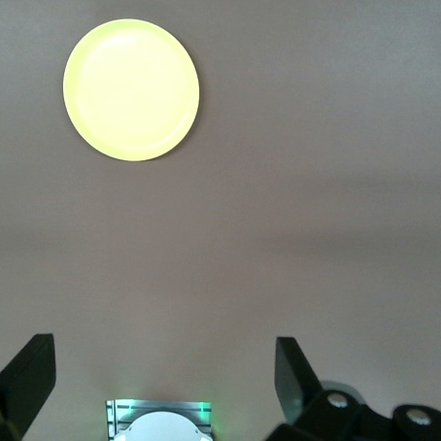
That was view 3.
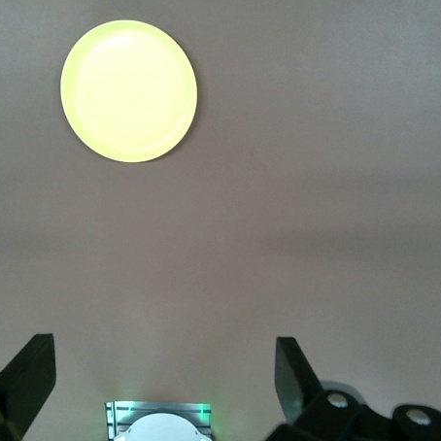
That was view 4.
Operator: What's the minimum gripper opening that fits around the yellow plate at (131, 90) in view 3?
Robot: Width-wise, the yellow plate at (131, 90) in view 3 comes in at 188 millimeters.
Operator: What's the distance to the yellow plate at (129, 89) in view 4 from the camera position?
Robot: The z-distance from the camera to the yellow plate at (129, 89) in view 4 is 521 millimeters.
